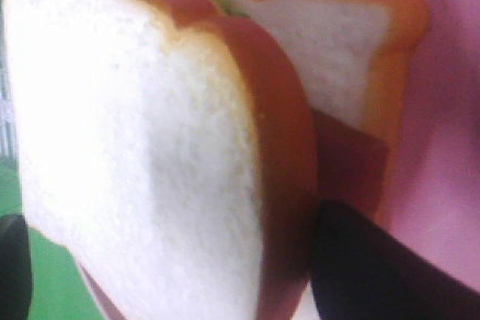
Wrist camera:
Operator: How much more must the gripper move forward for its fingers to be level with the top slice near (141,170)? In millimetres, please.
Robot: 24
